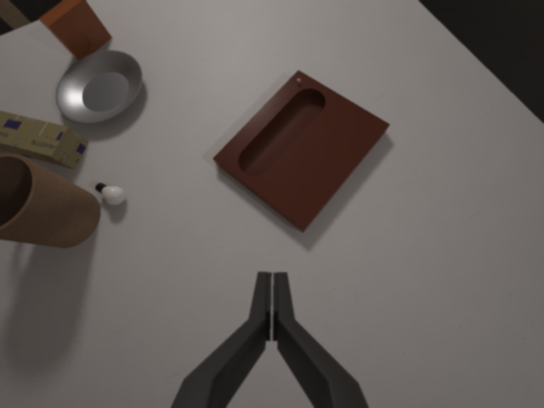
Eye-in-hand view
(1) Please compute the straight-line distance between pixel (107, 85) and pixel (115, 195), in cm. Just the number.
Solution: 22.7
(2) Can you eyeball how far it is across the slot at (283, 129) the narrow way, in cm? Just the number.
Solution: 5.1
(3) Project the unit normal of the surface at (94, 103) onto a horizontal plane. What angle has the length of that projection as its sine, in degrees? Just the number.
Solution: 0
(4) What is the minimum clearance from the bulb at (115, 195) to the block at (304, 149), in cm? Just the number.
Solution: 14.0
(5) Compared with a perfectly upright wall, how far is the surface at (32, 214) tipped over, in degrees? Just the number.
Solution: 2
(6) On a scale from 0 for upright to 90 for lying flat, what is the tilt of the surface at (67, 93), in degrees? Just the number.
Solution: 63
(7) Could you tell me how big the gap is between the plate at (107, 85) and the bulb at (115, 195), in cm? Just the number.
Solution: 10.7
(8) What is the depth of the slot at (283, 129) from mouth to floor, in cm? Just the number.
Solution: 1.8
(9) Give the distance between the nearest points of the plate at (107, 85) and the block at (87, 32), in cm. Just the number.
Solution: 2.1
